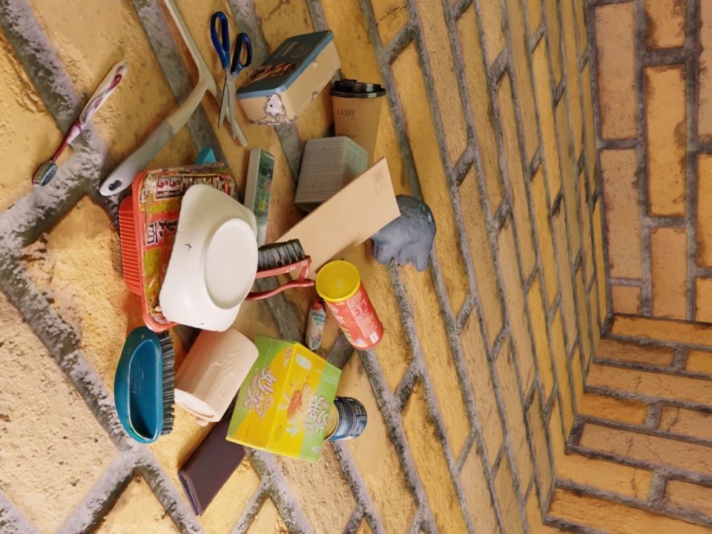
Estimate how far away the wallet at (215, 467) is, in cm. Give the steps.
Edges: (232, 404), (198, 515)
True size ≈ 16.4 cm
Apparent size = √((232 − 198)² + (515 − 404)²) = 116 px
Focal length ≈ 680 px
Distance from the camera = focal length × true size ÷ apparent size = 680 × 16.4 ÷ 116 = 96.1 cm
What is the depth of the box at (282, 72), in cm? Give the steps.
Edges: (333, 34), (248, 120)
True size ≈ 17.3 cm
Apparent size = √((333 − 248)² + (120 − 34)²) = 121 px
Distance from the camera = focal length × true size ÷ apparent size = 680 × 17.3 ÷ 121 = 97.2 cm
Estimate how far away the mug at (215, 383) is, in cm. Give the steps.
Edges: (237, 330), (187, 412)
True size ≈ 12.8 cm
Apparent size = √((237 − 187)² + (412 − 330)²) = 96 px
Distance from the camera = focal length × true size ÷ apparent size = 680 × 12.8 ÷ 96 = 90.7 cm
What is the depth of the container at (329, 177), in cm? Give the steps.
Edges: (295, 204), (366, 150)
True size ≈ 14.2 cm
Apparent size = √((366 − 295)² + (204 − 150)²) = 89 px
Distance from the camera = focal length × true size ÷ apparent size = 680 × 14.2 ÷ 89 = 108.5 cm
